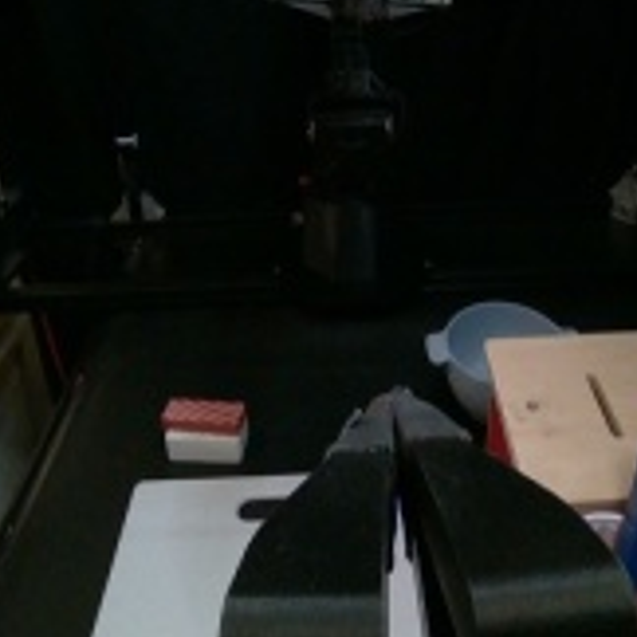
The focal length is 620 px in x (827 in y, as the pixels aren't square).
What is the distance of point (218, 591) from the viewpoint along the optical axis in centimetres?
48.1

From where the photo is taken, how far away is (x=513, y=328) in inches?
27.16

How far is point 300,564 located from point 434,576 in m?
0.039

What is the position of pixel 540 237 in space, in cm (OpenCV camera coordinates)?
(33.3, -9.0, 90.3)

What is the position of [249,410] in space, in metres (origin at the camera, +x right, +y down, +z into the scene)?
(-0.071, 0.073, 0.645)

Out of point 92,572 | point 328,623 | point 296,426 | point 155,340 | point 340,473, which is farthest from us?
point 155,340

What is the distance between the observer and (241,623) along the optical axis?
7.2cm

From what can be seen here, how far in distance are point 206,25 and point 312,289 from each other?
0.319 meters

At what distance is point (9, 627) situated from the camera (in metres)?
0.471

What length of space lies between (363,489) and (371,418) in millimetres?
27

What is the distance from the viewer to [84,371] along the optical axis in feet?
2.330

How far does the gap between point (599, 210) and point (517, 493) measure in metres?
0.981

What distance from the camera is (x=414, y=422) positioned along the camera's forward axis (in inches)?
4.74

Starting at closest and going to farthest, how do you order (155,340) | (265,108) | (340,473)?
(340,473), (155,340), (265,108)

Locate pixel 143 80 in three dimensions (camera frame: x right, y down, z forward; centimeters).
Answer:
(-24.4, -24.9, 89.2)

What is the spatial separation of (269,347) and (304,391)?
0.266 feet

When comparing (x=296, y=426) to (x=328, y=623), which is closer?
(x=328, y=623)

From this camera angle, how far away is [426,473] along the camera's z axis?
0.101 meters

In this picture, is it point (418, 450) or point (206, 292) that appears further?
point (206, 292)

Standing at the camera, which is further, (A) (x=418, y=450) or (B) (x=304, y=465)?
(B) (x=304, y=465)

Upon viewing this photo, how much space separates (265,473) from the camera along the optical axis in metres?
0.576

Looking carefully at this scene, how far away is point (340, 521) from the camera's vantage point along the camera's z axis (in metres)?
0.089

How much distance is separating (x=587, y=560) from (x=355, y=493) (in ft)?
0.117
